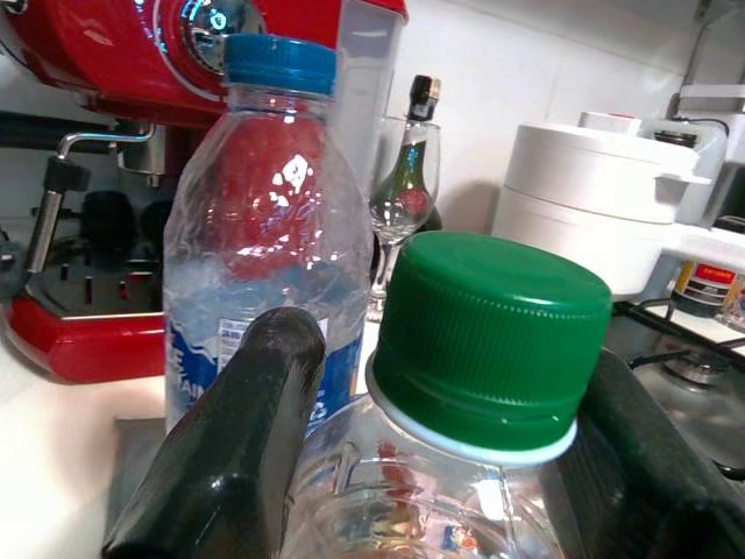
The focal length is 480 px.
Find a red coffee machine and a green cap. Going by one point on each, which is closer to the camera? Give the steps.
Red coffee machine: at (141, 61), depth ≈ 26.1 cm
Green cap: at (495, 323), depth ≈ 5.7 cm
Comparison: 5.7 < 26.1
Closer to the camera: green cap
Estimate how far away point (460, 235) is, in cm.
7.7
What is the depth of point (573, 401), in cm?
6.6
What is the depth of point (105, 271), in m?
0.375
